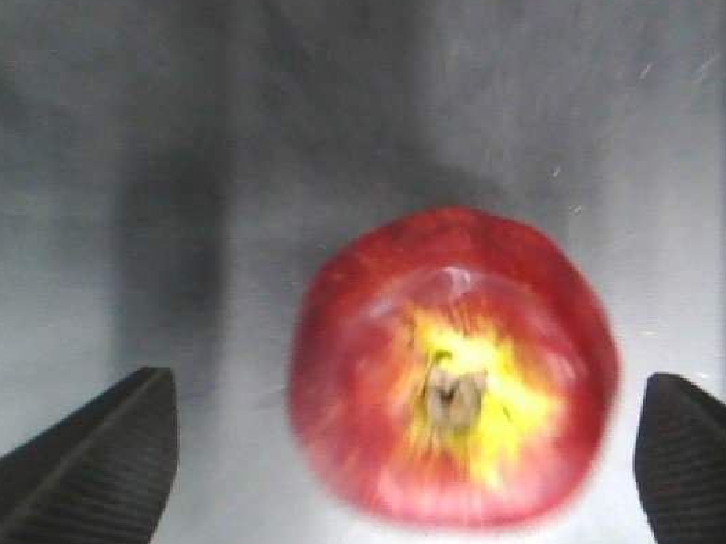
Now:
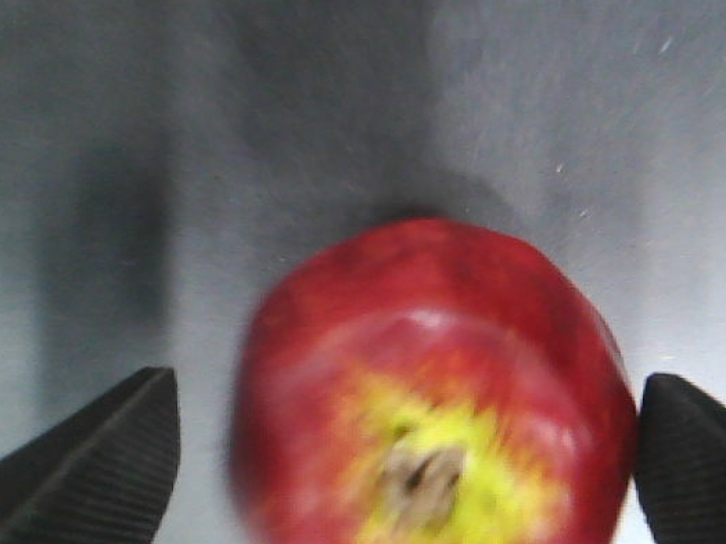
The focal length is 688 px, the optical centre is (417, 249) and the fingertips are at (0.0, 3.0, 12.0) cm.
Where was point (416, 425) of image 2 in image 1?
[450, 352]
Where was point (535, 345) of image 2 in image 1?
[544, 297]
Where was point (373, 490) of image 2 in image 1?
[416, 400]
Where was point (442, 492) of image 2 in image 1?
[471, 403]
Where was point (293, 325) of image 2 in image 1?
[352, 279]
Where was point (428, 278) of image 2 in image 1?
[462, 245]
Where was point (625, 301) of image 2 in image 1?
[612, 285]
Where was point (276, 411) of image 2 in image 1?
[341, 340]
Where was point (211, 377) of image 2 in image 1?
[261, 346]
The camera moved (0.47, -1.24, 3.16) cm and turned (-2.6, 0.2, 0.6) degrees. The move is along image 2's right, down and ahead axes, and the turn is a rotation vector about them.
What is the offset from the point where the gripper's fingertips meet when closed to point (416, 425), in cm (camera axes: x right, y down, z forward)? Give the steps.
Same point in image 1: (450, 352)
Lens distortion: small
With the camera's turn undone = (450, 352) rotated by (2.6, -0.2, -0.6) degrees = (448, 320)
Disparity in y = 320 − 425 = -105 px
Pixels from centre = 320 − 249 = 71 px
Depth = (focal length × move down − pixels from centre × move ahead) / disparity = (688 × (-1.24) − 71 × 3.16) / (-105) = (-853.12 − 224.36) / (-105) = -1077.48 / (-105) = 10.3 cm
Right of the camera = (x − centre x) × depth / focal length = (416 − 417) × 10.3 / 688 = 0.0 cm
Down from the camera = (y − centre y) × depth / focal length = (425 − 249) × 10.3 / 688 = 2.6 cm
Offset = (right, down, depth) − fingertips = (0.0, 2.6, 10.3) − (0.0, 3.0, 12.0) = (0.0, -0.4, -1.7) cm
Between the fingers? yes
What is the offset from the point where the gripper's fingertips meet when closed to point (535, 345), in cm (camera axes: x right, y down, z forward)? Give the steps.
Same point in image 1: (544, 297)
Lens distortion: small
With the camera's turn undone = (544, 297) rotated by (2.6, -0.2, -0.6) degrees = (542, 264)
Disparity in y = 264 − 345 = -81 px
Pixels from centre = 264 − 249 = 15 px
Depth = (focal length × move down − pixels from centre × move ahead) / disparity = (688 × (-1.24) − 15 × 3.16) / (-81) = (-853.12 − 47.4) / (-81) = -900.52 / (-81) = 11.1 cm
Right of the camera = (x − centre x) × depth / focal length = (535 − 417) × 11.1 / 688 = 1.9 cm
Down from the camera = (y − centre y) × depth / focal length = (345 − 249) × 11.1 / 688 = 1.5 cm
Offset = (right, down, depth) − fingertips = (1.9, 1.5, 11.1) − (0.0, 3.0, 12.0) = (1.9, -1.5, -0.9) cm
Between the fingers? maybe
